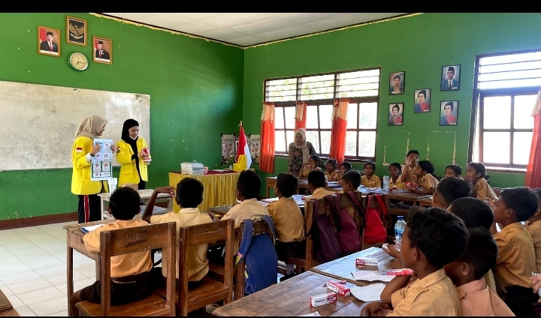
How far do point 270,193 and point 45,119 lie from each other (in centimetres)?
391

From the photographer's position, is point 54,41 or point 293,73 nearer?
point 54,41

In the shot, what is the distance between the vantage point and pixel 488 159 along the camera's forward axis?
5.20 m

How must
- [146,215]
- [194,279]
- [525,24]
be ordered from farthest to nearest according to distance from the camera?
1. [525,24]
2. [146,215]
3. [194,279]

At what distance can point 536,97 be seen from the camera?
15.2 feet

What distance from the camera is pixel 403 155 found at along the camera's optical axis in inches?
229

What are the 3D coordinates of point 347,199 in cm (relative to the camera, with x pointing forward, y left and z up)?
(310, -64, -33)

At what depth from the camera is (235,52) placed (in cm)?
782

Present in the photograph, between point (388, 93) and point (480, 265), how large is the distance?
498cm

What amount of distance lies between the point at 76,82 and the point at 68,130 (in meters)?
0.74

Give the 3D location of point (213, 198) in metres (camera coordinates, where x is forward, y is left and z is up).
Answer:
(6.05, 0.92, -0.64)

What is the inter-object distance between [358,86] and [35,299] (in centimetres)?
534

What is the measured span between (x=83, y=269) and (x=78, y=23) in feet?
12.6

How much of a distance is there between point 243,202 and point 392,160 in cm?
397

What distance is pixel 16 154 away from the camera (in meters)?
5.09

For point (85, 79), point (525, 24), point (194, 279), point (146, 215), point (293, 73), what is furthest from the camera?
point (293, 73)

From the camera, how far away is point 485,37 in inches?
197

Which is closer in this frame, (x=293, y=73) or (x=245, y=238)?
(x=245, y=238)

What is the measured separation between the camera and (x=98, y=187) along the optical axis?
4160 millimetres

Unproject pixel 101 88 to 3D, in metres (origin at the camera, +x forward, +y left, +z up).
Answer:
(5.86, 2.66, 1.11)

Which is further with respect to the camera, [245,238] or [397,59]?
[397,59]

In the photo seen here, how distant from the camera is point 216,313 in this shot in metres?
1.32

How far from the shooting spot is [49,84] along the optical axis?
5.33m
